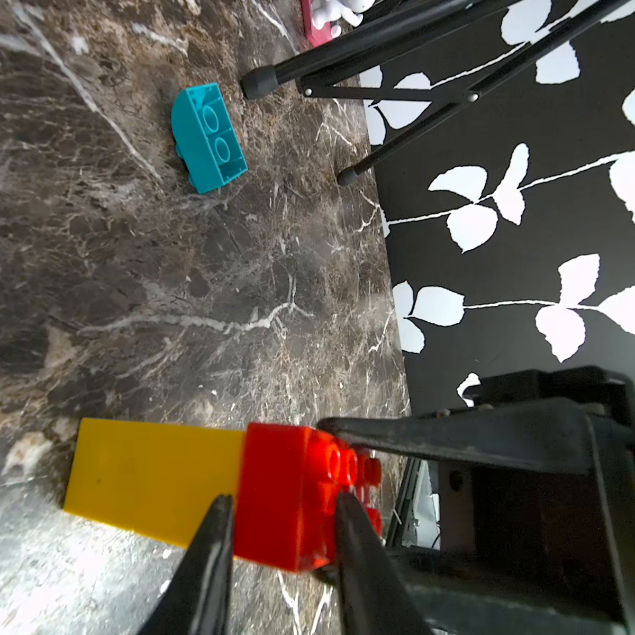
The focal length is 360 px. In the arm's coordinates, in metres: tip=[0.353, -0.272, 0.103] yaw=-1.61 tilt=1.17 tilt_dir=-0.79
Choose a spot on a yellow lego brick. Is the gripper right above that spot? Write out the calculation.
Yellow lego brick: pixel (150, 472)
Spot straight below the gripper: (277, 509)
Offset right in the picture ≈ -0.006 m
Offset up in the picture ≈ 0.006 m
Picture right, in the arm's axes = (cos(yaw), sin(yaw)) = (cos(-1.61), sin(-1.61)) = (-0.039, -0.999)
Picture up, in the arm's axes = (-sin(yaw), cos(yaw)) = (0.999, -0.039)
Move = offset right · picture right + offset up · picture up = -0.006 · (-0.039, -0.999) + 0.006 · (0.999, -0.039) = (0.006, 0.006) m
New position = tip + move = (0.353, -0.272) + (0.006, 0.006) = (0.359, -0.266) m
Length of the move = √(0.006² + 0.006²) = 0.008 m
Lined up (within 0.02 m)? 0.008 < 0.02, so yes
